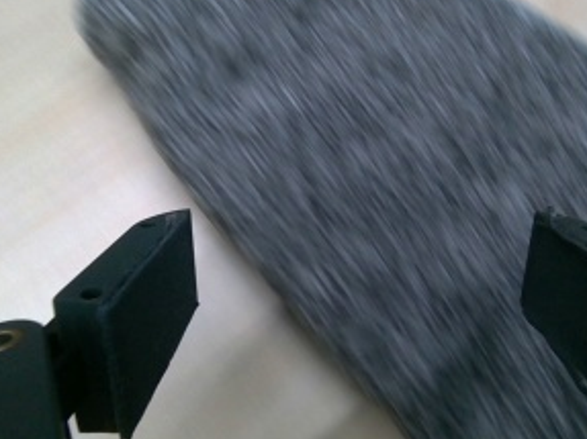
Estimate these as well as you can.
### Depth reading at point (236, 72)?
0.155m.

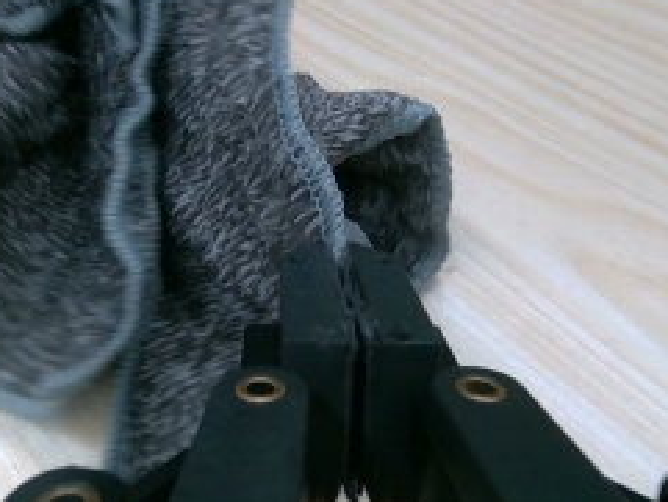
### Depth reading at point (212, 422)?
0.065m.

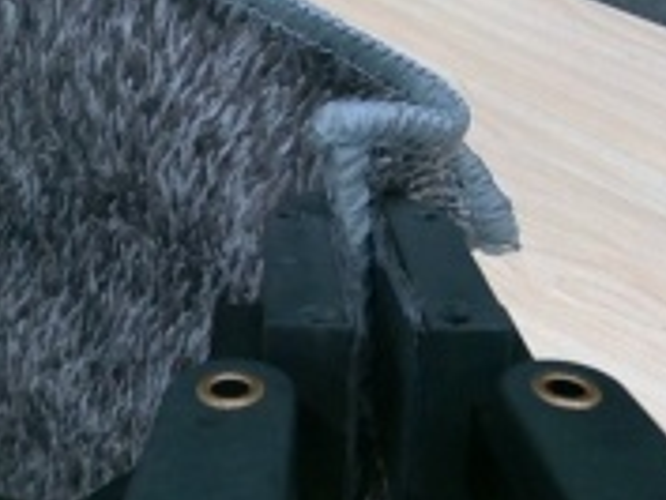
### Depth reading at point (626, 422)?
0.066m.

